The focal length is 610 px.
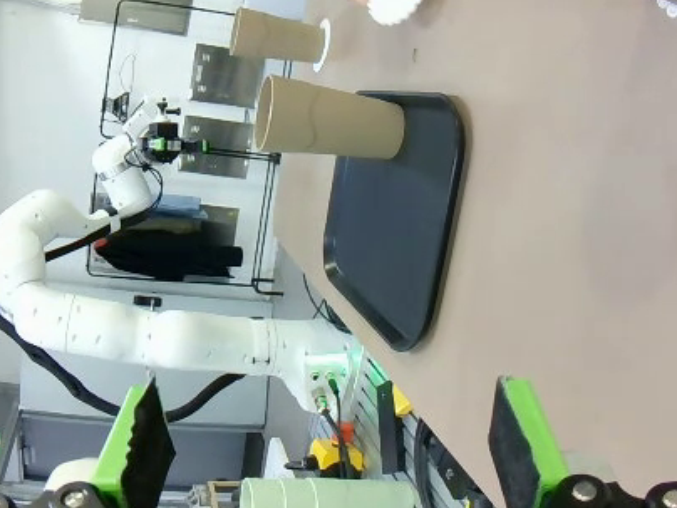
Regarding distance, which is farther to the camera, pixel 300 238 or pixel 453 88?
pixel 300 238

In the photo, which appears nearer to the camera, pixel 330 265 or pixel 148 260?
pixel 330 265

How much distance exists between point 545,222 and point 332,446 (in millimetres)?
754

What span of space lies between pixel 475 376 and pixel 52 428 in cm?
492.4

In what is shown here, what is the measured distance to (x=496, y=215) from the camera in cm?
49.1

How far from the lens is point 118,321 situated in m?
1.026

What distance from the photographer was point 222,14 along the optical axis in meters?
4.072

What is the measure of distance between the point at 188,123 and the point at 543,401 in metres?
4.115

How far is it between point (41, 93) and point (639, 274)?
4.344 meters

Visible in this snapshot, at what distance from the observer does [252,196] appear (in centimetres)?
444.6

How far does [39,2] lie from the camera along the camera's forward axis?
12.117ft

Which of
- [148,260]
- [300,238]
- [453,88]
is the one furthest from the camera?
[148,260]

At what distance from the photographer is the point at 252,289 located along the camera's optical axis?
4.569m

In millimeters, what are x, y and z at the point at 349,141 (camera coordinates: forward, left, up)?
(654, -12, 122)

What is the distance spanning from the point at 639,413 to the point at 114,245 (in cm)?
427.6

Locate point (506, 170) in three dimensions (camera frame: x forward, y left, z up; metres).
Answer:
(0.482, -0.138, 0.068)

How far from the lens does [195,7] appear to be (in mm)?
4014

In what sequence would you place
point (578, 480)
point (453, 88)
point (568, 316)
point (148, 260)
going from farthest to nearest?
point (148, 260)
point (453, 88)
point (568, 316)
point (578, 480)

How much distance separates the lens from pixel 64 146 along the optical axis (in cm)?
397.9

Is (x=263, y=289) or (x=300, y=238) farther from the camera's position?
(x=263, y=289)

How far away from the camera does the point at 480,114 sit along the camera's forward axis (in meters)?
0.522

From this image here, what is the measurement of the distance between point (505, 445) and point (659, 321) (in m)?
0.248

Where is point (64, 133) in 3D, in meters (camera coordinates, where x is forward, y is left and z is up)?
(3.958, 1.943, 0.843)
